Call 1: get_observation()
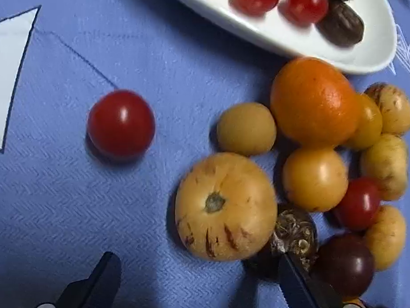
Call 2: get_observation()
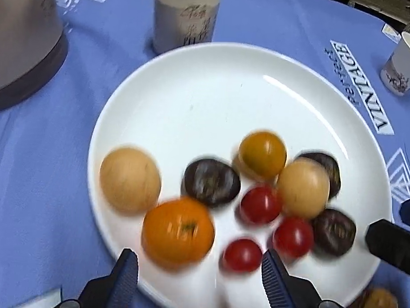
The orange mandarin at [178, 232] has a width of 48 mm.
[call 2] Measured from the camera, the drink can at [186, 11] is 215 mm away.
